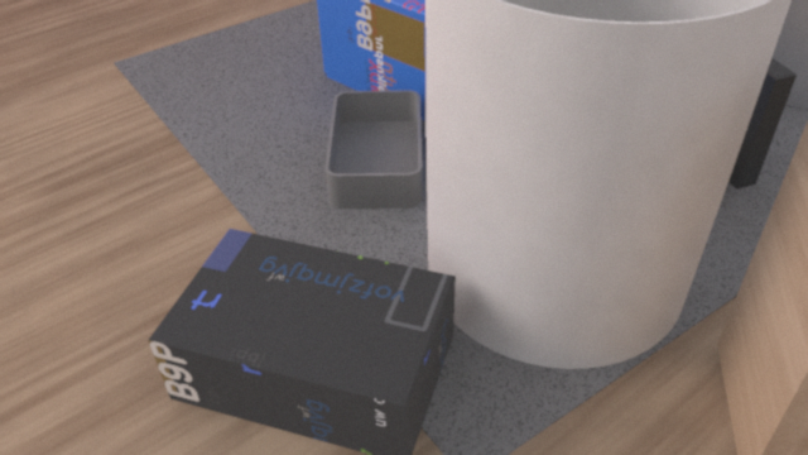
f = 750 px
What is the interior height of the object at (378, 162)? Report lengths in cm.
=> 2
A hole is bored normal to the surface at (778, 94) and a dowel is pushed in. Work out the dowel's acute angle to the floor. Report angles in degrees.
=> 1
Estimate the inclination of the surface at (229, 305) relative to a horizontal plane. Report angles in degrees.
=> 0
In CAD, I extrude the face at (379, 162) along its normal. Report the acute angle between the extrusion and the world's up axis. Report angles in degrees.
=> 0
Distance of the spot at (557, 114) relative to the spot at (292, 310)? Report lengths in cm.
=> 12
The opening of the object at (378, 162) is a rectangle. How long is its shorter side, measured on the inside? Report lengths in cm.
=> 4
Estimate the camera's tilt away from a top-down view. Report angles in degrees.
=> 48
